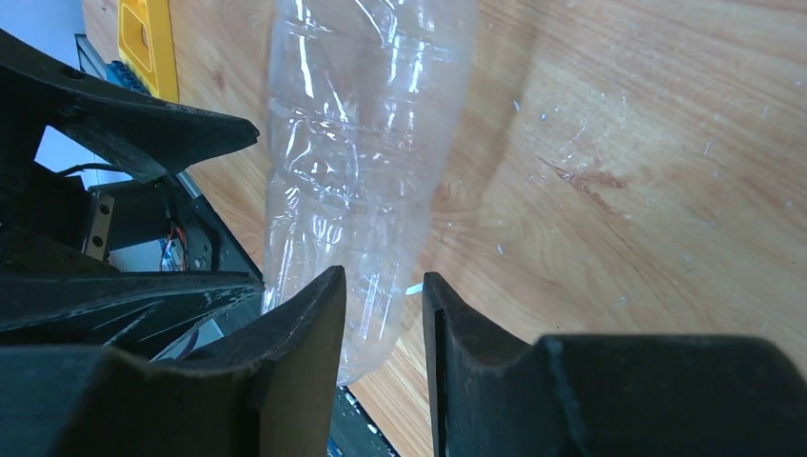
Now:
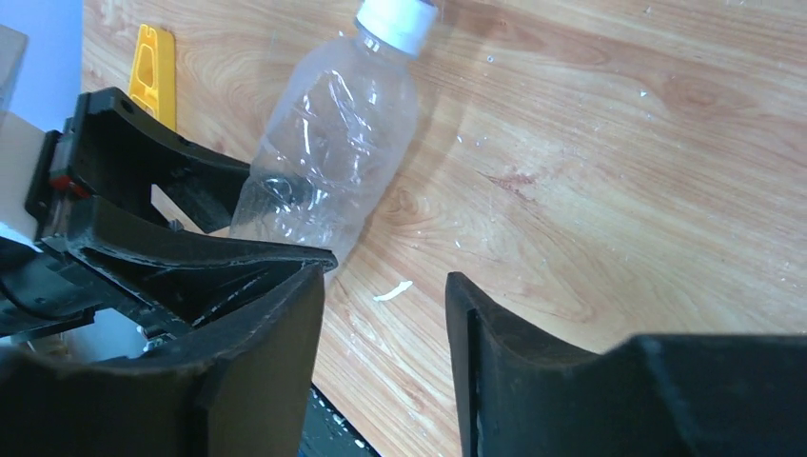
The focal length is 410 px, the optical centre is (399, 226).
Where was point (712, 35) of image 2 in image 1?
out of view
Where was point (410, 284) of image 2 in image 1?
hidden
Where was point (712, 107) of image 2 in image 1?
out of view
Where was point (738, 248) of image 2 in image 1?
out of view
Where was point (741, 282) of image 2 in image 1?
out of view
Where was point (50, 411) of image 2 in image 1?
on the gripper
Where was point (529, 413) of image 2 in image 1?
on the gripper
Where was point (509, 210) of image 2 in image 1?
[580, 221]
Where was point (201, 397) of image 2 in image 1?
on the gripper
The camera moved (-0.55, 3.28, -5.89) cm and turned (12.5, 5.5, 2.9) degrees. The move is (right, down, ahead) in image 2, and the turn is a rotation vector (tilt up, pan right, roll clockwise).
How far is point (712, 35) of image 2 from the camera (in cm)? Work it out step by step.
Match in image 1: out of view, so can't triangulate
Estimated depth: about 14.3 cm
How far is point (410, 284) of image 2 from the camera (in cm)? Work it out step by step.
Match in image 1: hidden, so can't triangulate
Estimated depth: about 23.9 cm
